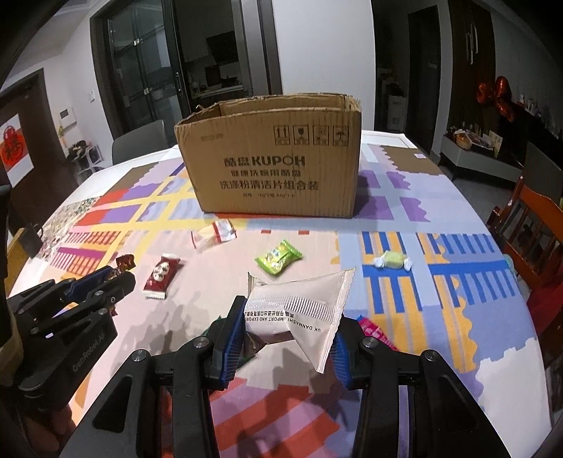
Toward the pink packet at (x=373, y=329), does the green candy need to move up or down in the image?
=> Down.
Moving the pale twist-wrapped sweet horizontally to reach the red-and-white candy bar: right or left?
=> Left.
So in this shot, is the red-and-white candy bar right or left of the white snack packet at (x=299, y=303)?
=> Left.
